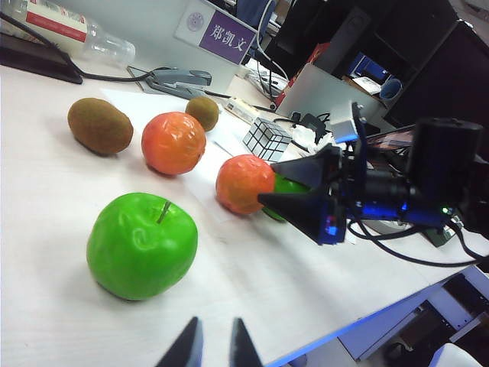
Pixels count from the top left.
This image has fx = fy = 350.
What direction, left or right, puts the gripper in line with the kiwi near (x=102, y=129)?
For the kiwi near (x=102, y=129), it's left.
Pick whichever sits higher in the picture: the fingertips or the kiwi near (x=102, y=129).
In the picture, the kiwi near (x=102, y=129) appears higher than the fingertips.
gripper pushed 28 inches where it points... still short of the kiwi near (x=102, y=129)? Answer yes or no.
no
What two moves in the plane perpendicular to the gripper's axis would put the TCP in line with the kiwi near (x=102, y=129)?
Move 6.0 inches left and 2.0 inches down.
